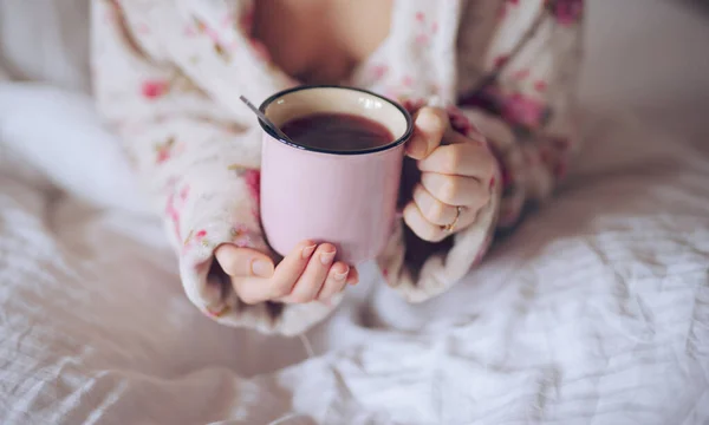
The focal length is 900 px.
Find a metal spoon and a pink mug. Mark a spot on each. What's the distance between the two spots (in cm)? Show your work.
Metal spoon: at (265, 119), depth ≈ 50.5 cm
Pink mug: at (331, 176), depth ≈ 49.6 cm
Gap in the image plane ≈ 4.9 cm
Depth gap = 50.5 - 49.6 = 0.9 cm
Straight-line distance = √(gap in the image plane² + depth gap²) = √(4.9² + 0.9²) = 5.0 cm
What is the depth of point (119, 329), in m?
0.607
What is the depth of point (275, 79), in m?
0.658
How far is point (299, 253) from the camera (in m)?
0.518
